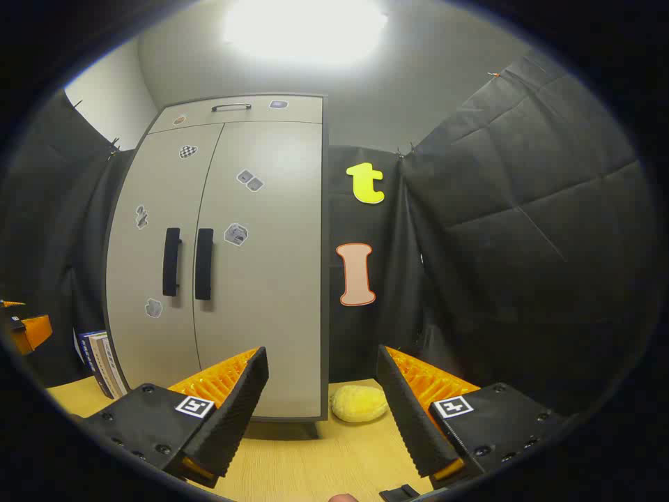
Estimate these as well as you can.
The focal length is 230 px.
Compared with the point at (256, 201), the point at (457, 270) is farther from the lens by 0.245 meters.
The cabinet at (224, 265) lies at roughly 0.387 meters from the camera.
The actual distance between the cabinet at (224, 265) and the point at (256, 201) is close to 0.155 meters.
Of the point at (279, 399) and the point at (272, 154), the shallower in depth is the point at (279, 399).
